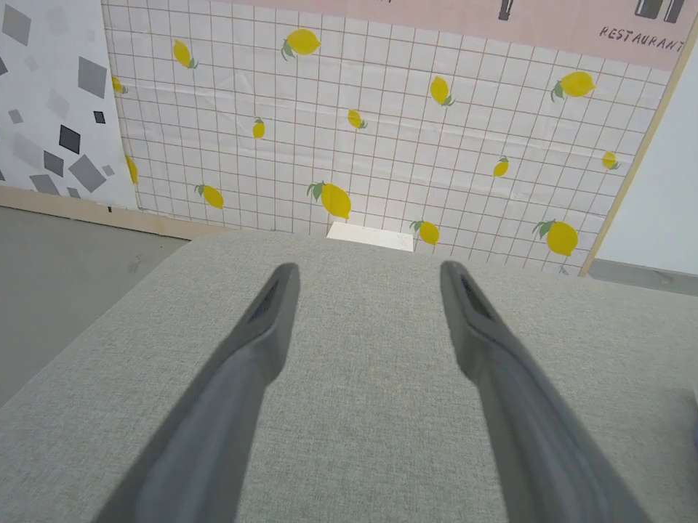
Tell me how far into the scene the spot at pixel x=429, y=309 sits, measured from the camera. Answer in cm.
From the look of it, the spot at pixel x=429, y=309 is 33.9 centimetres from the camera.
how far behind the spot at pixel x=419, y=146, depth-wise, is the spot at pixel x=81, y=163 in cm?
Relative to the spot at pixel x=419, y=146, the spot at pixel x=81, y=163 is further back by 16.5 centimetres.
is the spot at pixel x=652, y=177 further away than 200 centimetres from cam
no
